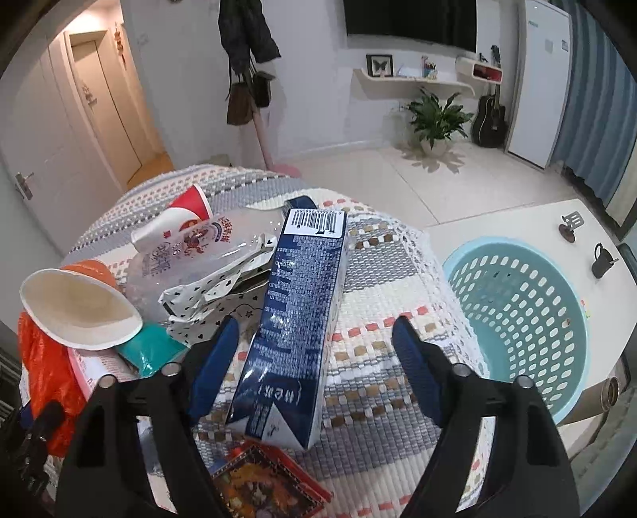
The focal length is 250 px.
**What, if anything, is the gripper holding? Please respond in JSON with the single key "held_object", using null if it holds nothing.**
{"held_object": null}

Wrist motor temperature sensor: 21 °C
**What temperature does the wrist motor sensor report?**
21 °C

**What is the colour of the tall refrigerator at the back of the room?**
White

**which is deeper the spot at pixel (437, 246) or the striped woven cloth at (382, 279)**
the spot at pixel (437, 246)

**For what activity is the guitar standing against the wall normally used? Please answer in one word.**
Music

